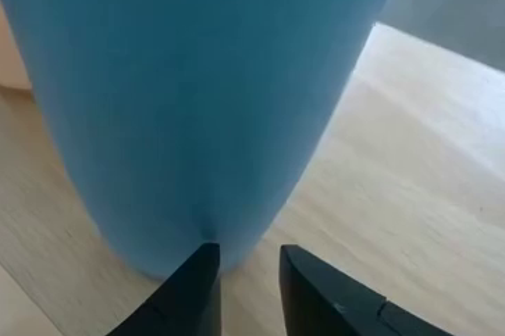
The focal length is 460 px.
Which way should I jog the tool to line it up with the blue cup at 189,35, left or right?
left
